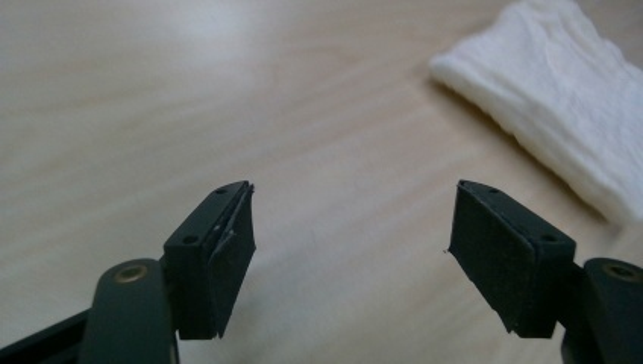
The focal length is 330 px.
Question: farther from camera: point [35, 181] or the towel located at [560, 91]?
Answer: the towel located at [560, 91]

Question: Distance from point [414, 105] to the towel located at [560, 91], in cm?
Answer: approximately 11 cm

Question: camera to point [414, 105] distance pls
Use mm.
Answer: approximately 209 mm

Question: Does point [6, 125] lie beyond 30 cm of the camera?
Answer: no

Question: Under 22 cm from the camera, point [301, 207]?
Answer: yes

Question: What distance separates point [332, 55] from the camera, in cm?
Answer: approximately 22 cm

